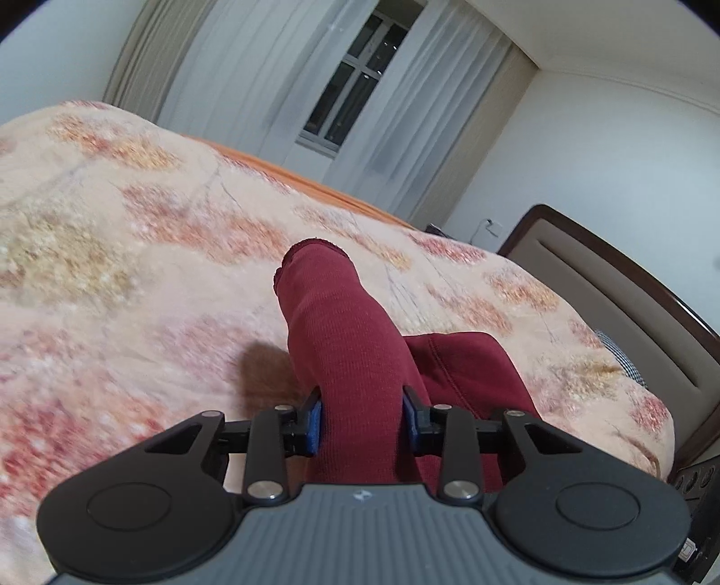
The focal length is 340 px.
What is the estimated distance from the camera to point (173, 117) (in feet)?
6.166

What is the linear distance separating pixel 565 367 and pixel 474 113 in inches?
101.99

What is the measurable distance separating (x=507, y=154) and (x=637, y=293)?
1.743 meters

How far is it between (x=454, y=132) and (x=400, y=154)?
1.750 feet

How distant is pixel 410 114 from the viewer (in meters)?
2.371

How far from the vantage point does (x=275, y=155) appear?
91.15 inches

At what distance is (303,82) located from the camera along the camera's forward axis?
2.040m

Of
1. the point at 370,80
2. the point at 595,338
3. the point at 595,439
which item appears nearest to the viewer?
the point at 595,439

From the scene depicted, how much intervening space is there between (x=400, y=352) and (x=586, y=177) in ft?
7.568

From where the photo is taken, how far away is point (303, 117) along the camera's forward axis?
7.228ft

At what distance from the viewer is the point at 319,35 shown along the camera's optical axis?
1.835 metres

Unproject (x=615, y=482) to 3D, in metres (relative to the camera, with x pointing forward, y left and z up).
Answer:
(0.050, -0.055, -0.037)

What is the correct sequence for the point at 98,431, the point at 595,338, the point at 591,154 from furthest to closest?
the point at 591,154
the point at 595,338
the point at 98,431

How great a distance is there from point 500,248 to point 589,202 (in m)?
0.705

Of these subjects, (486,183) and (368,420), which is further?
(486,183)

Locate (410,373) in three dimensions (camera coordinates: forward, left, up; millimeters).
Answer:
(144, -21, -27)

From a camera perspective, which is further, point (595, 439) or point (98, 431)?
point (595, 439)

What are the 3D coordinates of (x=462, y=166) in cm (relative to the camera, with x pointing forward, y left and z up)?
(269.8, -88.9, 130.5)

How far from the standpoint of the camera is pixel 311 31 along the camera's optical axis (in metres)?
1.783

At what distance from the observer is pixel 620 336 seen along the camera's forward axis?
121.5 centimetres

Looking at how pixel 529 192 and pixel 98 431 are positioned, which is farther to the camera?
pixel 529 192

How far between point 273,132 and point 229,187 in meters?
2.066

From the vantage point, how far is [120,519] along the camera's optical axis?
41mm
